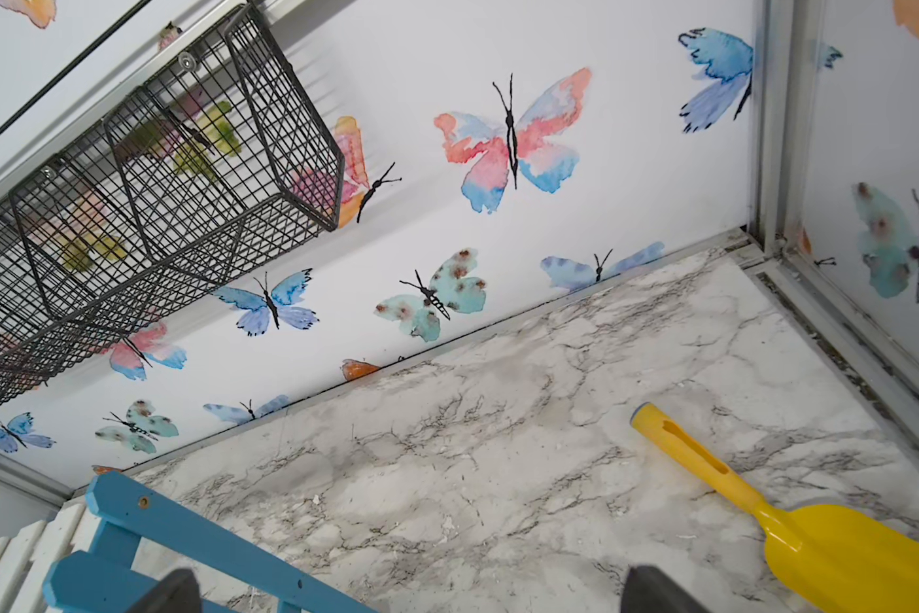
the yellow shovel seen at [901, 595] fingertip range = 34.9 centimeters
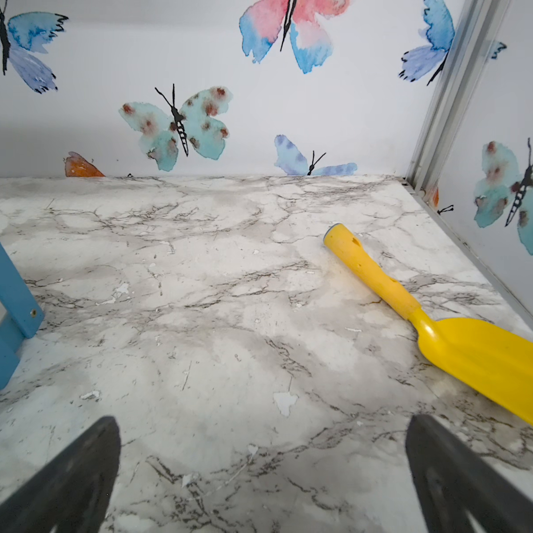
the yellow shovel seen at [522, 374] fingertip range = 20.7 centimeters
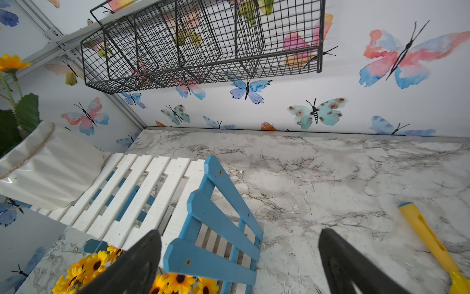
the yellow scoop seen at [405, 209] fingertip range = 38.6 centimeters
